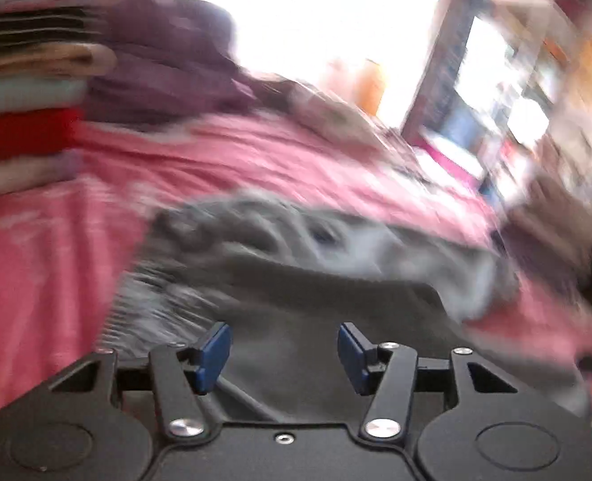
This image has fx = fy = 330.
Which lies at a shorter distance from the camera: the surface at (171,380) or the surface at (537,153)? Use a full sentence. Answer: Between the surface at (171,380) and the surface at (537,153), the one that comes first in depth is the surface at (171,380).
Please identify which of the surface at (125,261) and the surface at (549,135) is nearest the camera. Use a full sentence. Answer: Depth-wise, of the surface at (125,261) and the surface at (549,135), the nearer is the surface at (125,261).
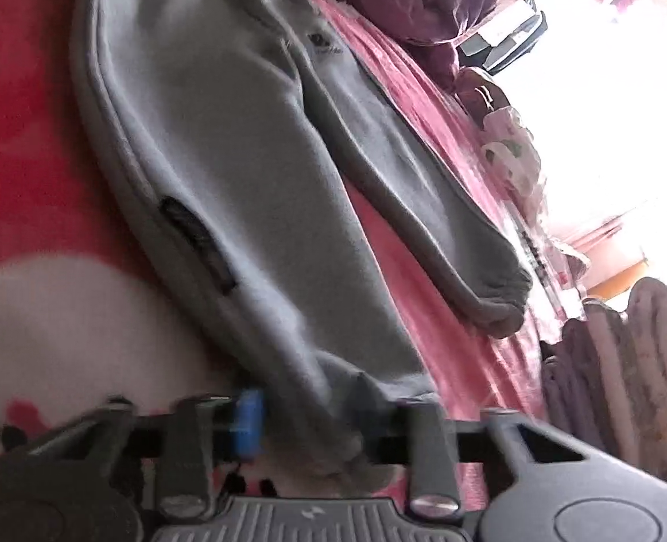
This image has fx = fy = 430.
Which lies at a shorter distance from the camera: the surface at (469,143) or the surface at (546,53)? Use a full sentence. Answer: Between the surface at (469,143) and the surface at (546,53), the one that comes first in depth is the surface at (469,143).
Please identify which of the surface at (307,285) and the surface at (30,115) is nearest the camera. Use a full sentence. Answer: Depth-wise, of the surface at (307,285) and the surface at (30,115), the nearer is the surface at (30,115).
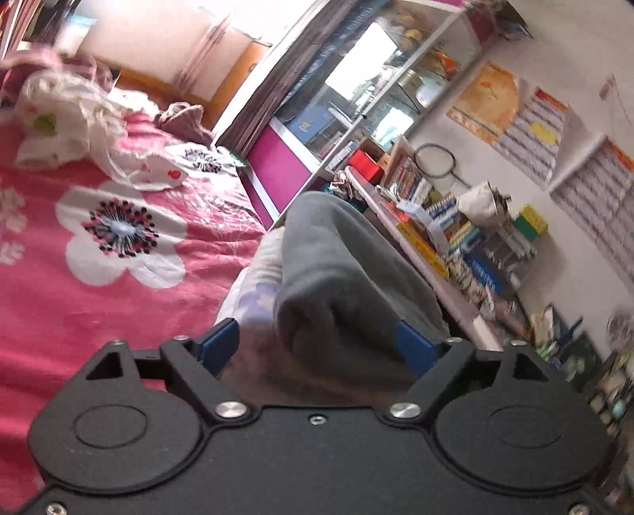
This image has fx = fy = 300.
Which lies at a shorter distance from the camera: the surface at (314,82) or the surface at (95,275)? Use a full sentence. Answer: Between the surface at (314,82) and the surface at (95,275), the one that comes first in depth is the surface at (95,275).
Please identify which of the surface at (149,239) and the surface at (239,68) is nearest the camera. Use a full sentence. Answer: Depth-wise, of the surface at (149,239) and the surface at (239,68), the nearer is the surface at (149,239).
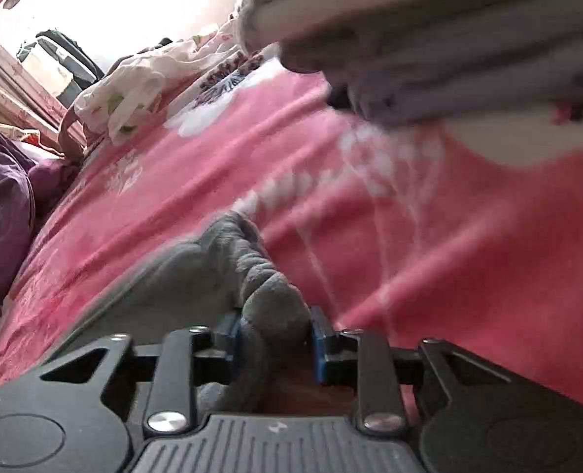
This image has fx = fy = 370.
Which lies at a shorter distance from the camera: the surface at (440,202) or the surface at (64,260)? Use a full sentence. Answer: Between the surface at (440,202) and the surface at (64,260), the one that comes first in depth is the surface at (440,202).
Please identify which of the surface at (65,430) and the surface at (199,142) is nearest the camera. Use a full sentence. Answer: Depth-wise, of the surface at (65,430) and the surface at (199,142), the nearer is the surface at (65,430).
